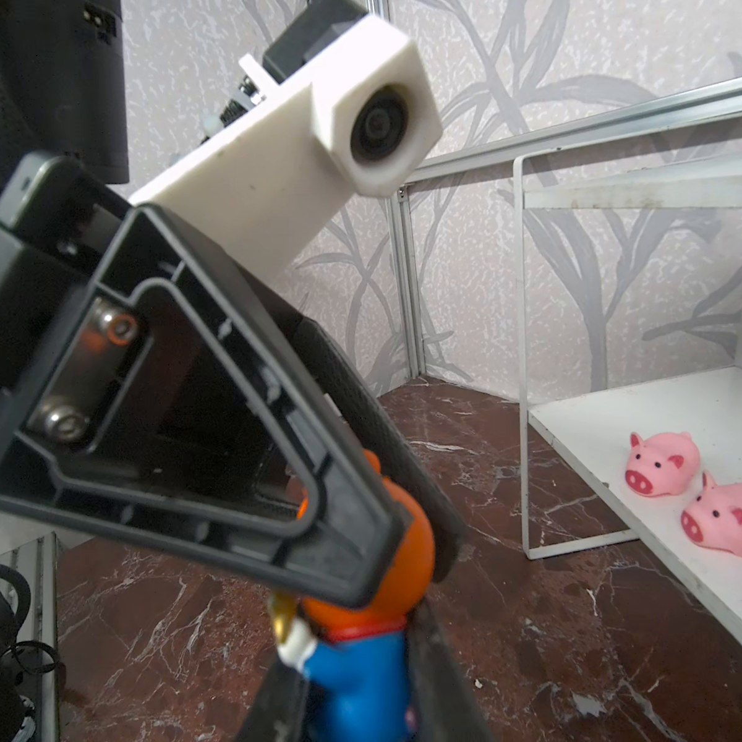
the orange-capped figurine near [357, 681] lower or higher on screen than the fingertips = lower
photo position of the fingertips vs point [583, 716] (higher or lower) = higher
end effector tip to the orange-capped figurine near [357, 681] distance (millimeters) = 24
